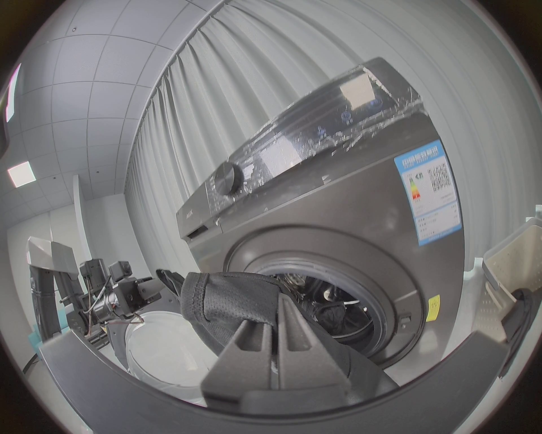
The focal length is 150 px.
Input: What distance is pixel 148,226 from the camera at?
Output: 206.6 cm
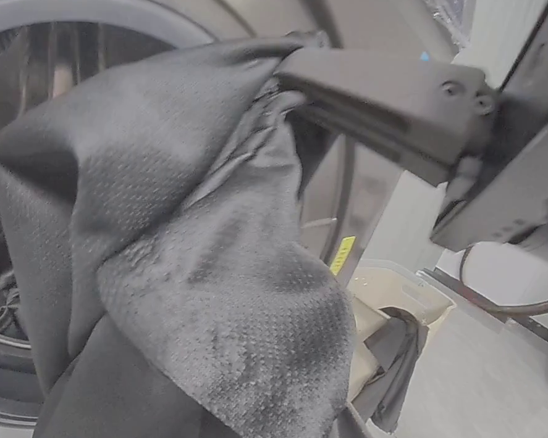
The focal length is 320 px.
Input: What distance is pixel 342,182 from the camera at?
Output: 29.6 cm
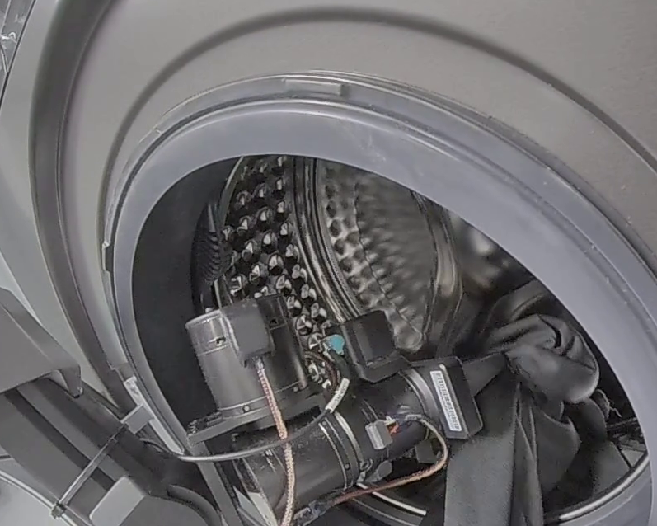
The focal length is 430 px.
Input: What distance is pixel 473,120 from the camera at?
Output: 9.7 cm
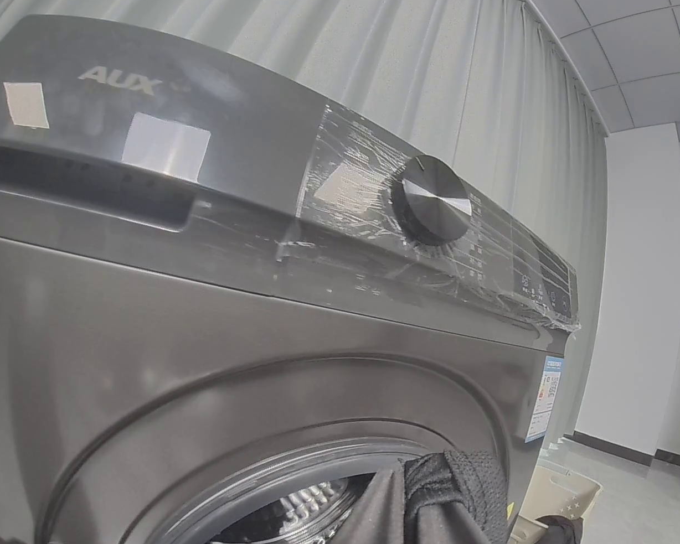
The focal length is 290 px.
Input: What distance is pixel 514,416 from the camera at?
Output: 23.9 cm
